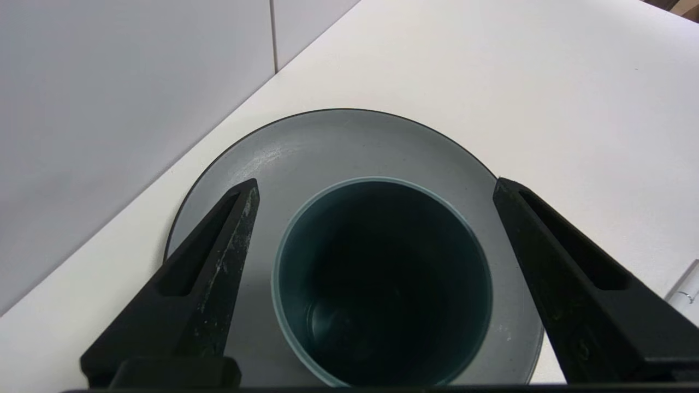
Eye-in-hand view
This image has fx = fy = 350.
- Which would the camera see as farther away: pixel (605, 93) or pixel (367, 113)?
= pixel (605, 93)
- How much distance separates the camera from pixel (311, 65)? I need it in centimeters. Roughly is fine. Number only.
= 33
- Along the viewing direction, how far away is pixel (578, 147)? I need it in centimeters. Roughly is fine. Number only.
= 31
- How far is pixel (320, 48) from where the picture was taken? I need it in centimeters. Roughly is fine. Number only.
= 34
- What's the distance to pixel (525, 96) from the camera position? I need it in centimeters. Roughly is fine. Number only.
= 34
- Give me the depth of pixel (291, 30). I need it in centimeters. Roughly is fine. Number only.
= 31
